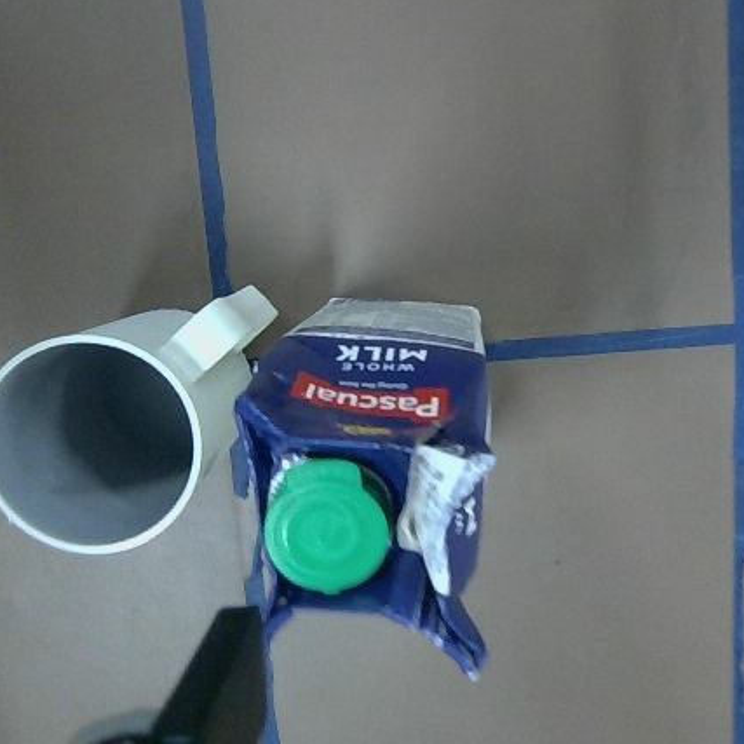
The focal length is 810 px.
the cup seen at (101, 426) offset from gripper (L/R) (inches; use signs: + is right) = -6.8
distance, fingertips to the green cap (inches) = 2.1
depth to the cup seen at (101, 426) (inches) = 14.7
